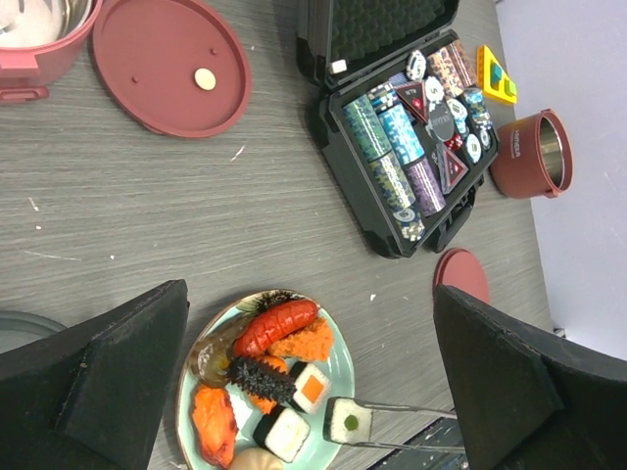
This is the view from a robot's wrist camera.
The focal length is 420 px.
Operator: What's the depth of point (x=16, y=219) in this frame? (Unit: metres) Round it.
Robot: 0.30 m
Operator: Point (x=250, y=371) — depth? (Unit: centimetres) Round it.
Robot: 36 cm
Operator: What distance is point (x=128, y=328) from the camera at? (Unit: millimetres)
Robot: 103 mm
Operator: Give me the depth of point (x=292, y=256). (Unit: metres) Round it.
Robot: 0.46 m
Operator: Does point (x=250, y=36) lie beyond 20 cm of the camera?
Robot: yes
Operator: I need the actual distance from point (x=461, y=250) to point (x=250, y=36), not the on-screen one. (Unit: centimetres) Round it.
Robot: 43 cm
